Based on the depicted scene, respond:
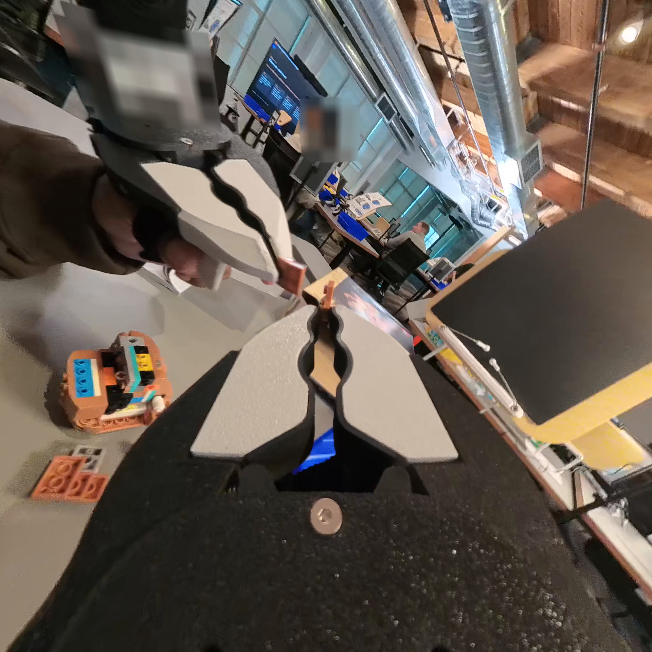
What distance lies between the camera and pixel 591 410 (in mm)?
437

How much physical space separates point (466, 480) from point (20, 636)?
0.216 meters

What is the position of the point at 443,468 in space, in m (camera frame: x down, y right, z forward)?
(0.032, 0.027, 0.062)

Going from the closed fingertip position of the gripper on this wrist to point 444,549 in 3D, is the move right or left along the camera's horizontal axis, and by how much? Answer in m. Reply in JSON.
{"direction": "right", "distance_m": 0.021}

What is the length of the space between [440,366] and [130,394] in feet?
5.916

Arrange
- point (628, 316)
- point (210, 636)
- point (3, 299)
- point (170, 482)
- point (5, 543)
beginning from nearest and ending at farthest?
point (210, 636), point (170, 482), point (5, 543), point (3, 299), point (628, 316)

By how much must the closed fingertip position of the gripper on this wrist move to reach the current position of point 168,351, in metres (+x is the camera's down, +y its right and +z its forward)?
(0.037, -0.169, 0.151)

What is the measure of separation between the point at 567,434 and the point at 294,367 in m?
0.560

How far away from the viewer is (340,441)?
2.95 inches

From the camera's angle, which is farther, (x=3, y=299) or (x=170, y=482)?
(x=3, y=299)

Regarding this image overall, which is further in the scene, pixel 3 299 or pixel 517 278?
pixel 517 278

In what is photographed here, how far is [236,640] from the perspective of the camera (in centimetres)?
3.7

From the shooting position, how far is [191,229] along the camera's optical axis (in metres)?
0.136

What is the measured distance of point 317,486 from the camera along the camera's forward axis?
265 millimetres

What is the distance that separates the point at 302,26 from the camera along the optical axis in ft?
16.342

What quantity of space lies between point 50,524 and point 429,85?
6.491m

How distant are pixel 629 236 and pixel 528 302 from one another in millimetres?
226

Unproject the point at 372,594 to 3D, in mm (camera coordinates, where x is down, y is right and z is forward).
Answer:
(40, 7, 41)

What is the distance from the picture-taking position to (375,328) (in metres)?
0.109

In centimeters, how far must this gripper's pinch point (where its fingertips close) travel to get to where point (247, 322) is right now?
30.3

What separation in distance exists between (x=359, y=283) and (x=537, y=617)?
173.15 inches

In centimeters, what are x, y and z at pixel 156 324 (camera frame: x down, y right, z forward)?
(-0.2, -19.3, 31.0)

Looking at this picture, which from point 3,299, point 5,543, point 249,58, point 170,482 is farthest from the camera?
point 249,58

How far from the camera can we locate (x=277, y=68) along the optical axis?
15.751 feet

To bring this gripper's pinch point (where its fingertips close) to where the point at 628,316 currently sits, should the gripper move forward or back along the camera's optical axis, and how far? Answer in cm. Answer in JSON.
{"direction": "forward", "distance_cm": 31.7}

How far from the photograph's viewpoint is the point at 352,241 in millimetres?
2592
